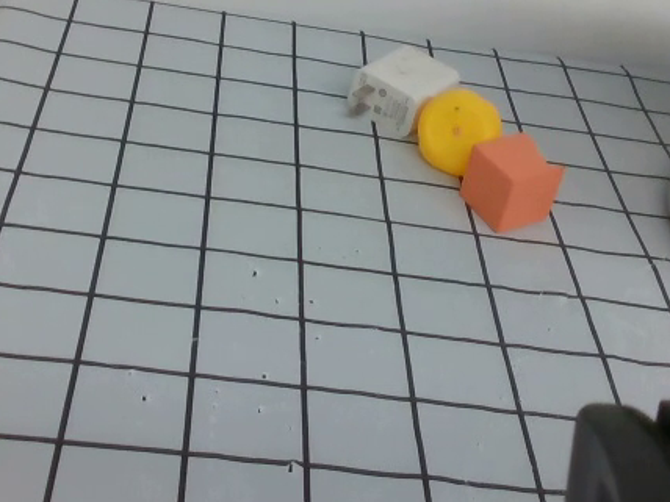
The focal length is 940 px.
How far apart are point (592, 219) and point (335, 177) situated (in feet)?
0.488

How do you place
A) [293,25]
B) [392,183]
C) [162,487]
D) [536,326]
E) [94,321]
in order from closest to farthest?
[162,487], [94,321], [536,326], [392,183], [293,25]

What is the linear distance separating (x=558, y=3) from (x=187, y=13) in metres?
0.268

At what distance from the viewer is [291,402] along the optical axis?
0.396 metres

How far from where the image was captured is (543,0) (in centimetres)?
69.2

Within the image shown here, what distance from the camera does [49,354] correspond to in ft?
1.271

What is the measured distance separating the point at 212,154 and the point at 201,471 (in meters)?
0.211

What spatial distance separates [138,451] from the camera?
36.1cm

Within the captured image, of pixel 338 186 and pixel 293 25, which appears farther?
pixel 293 25

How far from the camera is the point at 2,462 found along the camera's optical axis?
13.58 inches

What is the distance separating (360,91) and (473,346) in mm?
199

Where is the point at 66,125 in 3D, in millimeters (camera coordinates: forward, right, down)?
(512, -147, -69)

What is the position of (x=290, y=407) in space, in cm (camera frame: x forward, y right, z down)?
(39.4, -1.9, 6.5)

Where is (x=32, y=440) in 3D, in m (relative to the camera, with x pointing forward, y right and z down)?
(0.355, -0.115, 0.072)

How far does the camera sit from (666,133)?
646 mm

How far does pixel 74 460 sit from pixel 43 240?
0.127 metres

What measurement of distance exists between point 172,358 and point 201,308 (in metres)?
0.034

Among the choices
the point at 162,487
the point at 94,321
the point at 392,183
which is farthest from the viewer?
the point at 392,183

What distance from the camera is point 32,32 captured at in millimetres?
579

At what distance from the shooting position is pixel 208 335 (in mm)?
414

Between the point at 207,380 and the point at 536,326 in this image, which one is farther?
the point at 536,326

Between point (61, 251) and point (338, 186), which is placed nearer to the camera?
point (61, 251)

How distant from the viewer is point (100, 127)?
20.35 inches
